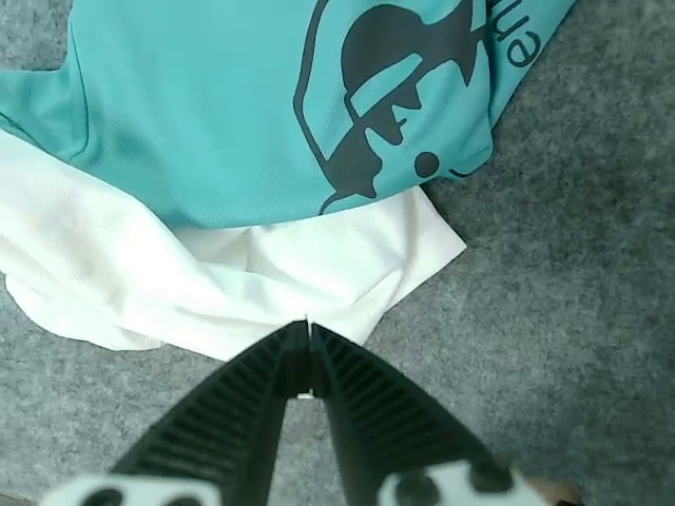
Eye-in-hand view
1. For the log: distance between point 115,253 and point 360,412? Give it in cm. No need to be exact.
roughly 12 centimeters
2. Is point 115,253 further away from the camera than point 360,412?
yep
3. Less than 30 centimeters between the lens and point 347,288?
yep
